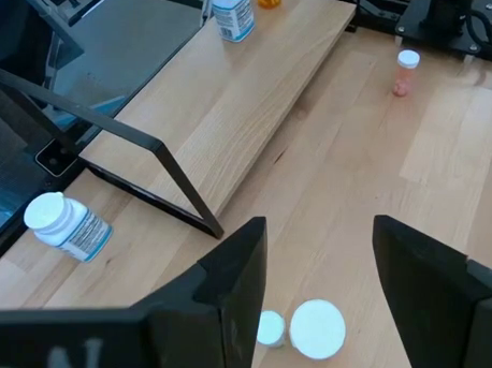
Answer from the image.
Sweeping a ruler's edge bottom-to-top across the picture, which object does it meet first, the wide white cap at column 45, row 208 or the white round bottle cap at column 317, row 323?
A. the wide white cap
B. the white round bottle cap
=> B. the white round bottle cap
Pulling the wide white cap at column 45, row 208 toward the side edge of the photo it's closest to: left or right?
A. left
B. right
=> A. left
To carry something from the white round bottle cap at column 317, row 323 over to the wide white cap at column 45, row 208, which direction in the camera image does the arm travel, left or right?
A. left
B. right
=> A. left
